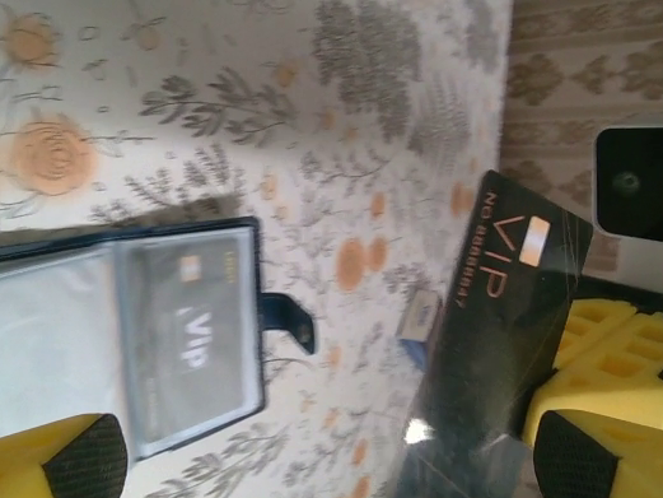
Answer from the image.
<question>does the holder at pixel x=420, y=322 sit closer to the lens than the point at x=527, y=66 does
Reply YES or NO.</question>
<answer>YES</answer>
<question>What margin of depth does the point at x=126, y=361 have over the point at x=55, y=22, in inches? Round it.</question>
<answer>1 inch</answer>
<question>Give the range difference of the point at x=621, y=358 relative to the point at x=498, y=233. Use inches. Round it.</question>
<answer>1 inch</answer>
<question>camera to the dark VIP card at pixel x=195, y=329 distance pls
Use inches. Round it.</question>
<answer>9 inches</answer>
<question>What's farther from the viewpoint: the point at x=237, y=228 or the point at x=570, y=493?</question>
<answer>The point at x=237, y=228</answer>
